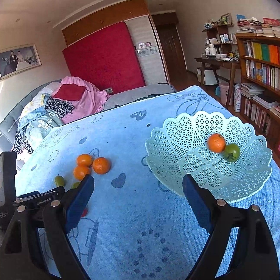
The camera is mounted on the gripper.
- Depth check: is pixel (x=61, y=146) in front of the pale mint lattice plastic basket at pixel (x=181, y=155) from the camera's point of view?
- no
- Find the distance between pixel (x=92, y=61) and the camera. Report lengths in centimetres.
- approx. 267.6 centimetres
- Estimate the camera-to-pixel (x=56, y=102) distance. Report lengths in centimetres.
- approx. 129.7 centimetres
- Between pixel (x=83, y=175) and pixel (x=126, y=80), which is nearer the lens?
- pixel (x=83, y=175)
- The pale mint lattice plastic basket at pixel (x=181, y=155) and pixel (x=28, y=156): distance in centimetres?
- approx. 136.3 centimetres
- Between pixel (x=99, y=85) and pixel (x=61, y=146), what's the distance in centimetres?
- approx. 297.6 centimetres
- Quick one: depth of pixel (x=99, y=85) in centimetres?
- approx. 299.4 centimetres
